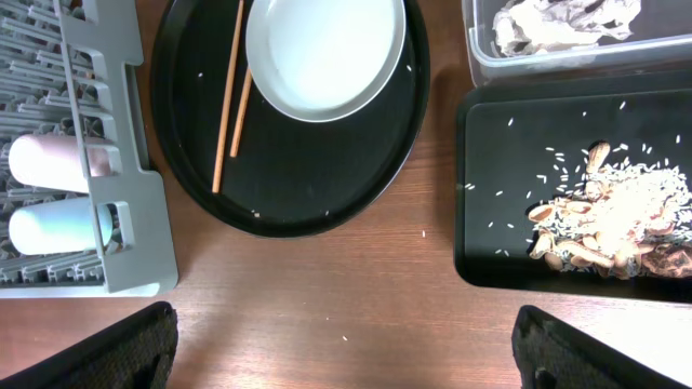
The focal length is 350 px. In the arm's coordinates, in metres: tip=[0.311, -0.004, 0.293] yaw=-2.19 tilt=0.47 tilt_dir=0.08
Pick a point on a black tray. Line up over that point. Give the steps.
Black tray: pixel (308, 173)
Spot straight below the gripper: (432, 207)
Gap right in the picture ≈ -0.145 m
Gap up in the picture ≈ 0.037 m
Picture right, in the arm's axes = (cos(yaw), sin(yaw)) = (cos(-2.19), sin(-2.19)) = (-0.580, -0.814)
Picture up, in the arm's axes = (-sin(yaw), cos(yaw)) = (0.814, -0.580)
Move = gap right × picture right + gap up × picture up = -0.145 × (-0.580, -0.814) + 0.037 × (0.814, -0.580) = (0.114, 0.097) m
Goal = tip + move = (0.311, -0.004) + (0.114, 0.097) = (0.425, 0.093) m
Distance to move = √(0.114² + 0.097²) = 0.150 m
Already lined up (within 0.02 m)? 0.150 ≥ 0.02, so no
